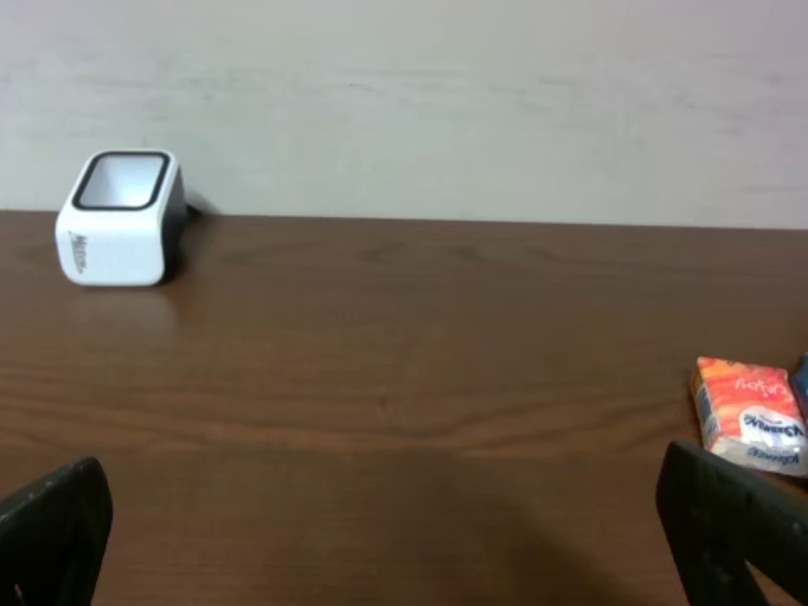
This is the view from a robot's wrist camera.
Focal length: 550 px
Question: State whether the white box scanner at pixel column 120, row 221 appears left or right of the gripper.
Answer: From what I can see, left.

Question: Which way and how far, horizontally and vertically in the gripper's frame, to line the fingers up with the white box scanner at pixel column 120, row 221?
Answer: Shift 8.2 in left and 2.1 in down.

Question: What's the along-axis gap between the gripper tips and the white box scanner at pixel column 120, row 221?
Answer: Roughly 14.0 in.

